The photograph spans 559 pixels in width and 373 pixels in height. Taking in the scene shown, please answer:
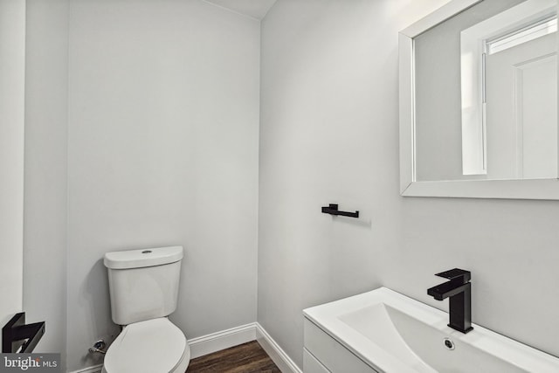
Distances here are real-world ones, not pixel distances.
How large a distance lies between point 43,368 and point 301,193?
129 centimetres

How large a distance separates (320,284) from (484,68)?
1160 mm

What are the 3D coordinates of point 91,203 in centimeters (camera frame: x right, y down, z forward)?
(-113, 10, 167)

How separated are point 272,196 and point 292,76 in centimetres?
82

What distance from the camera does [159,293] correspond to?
1667mm

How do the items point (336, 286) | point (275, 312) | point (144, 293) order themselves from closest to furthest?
point (336, 286), point (144, 293), point (275, 312)

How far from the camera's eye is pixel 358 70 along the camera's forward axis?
4.16 feet

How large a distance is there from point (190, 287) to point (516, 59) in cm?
204

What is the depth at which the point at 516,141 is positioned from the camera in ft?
2.47

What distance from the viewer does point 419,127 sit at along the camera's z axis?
1005mm

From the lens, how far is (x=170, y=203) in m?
1.89

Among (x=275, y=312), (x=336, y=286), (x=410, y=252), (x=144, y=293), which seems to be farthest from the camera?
(x=275, y=312)

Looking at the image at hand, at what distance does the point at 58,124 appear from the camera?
1.43 meters

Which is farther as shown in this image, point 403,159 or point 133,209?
point 133,209

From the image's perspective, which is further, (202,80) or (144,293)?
(202,80)

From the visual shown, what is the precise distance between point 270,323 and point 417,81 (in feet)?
5.81

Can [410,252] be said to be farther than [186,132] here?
No

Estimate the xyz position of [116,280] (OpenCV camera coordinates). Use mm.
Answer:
(-925, 536, 1585)

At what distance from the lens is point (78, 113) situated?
5.37 ft

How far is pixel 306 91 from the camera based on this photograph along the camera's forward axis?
1.64m

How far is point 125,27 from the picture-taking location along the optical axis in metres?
1.76

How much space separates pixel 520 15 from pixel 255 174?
171 centimetres

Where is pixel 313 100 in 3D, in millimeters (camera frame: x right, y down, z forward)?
(191, -485, 1583)
